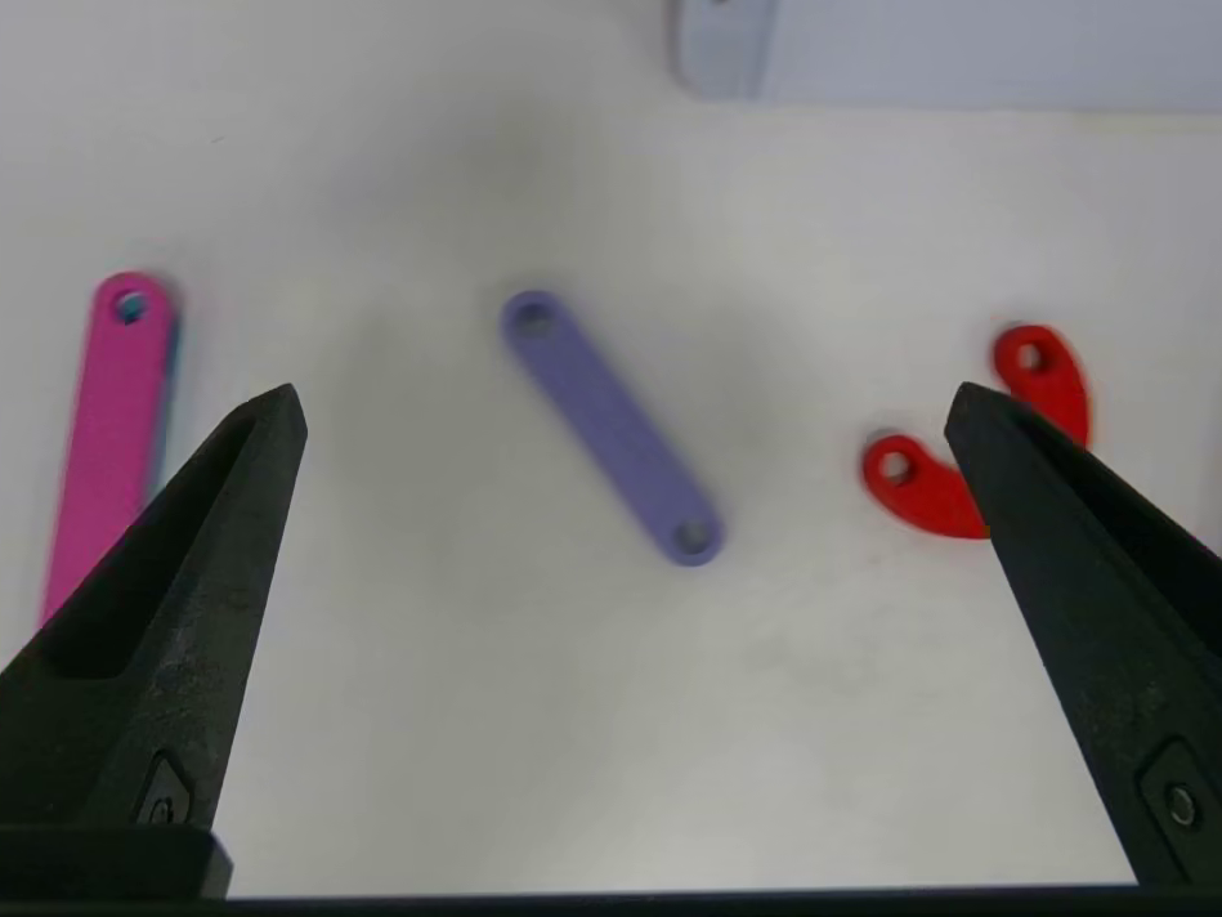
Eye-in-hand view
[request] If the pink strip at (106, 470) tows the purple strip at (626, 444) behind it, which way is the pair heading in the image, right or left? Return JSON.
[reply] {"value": "left"}
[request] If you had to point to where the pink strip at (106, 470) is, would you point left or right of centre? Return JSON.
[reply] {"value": "left"}
